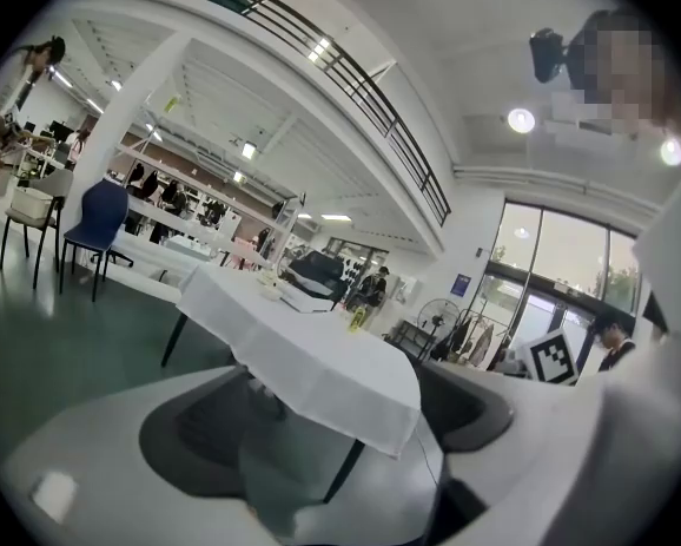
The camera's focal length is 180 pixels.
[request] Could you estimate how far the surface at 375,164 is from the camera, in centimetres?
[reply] 215.7 cm
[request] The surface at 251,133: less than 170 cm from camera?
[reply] No
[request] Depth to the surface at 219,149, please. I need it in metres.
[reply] 1.386 m
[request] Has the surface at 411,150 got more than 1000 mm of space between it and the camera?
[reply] Yes
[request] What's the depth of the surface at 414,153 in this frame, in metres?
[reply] 2.746 m
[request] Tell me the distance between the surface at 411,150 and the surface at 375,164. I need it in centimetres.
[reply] 118.8 cm
